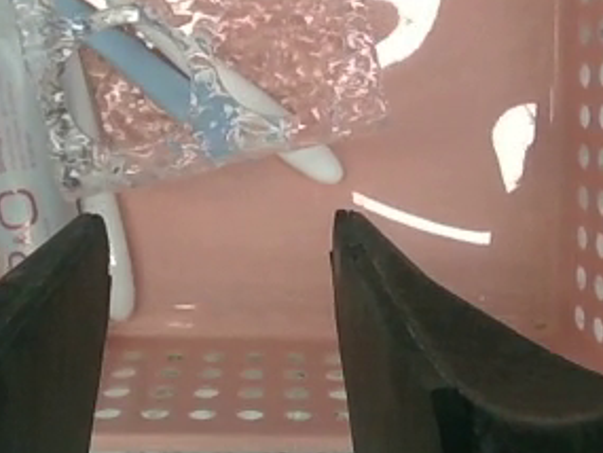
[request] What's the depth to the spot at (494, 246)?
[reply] about 32.9 cm
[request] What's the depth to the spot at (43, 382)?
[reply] about 10.3 cm
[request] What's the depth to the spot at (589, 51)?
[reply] about 29.7 cm
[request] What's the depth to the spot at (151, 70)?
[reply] about 29.6 cm
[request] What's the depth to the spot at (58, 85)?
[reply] about 28.4 cm
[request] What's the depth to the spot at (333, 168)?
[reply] about 31.4 cm
